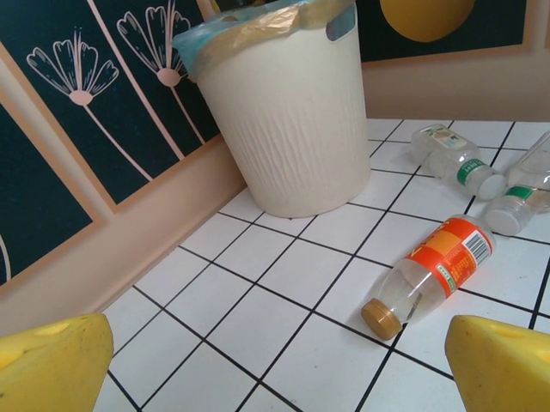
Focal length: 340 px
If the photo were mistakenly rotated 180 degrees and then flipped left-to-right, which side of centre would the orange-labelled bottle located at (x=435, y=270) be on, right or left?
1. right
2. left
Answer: 1. right
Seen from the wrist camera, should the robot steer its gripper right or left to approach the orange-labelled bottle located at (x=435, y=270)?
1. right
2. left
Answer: 1. right
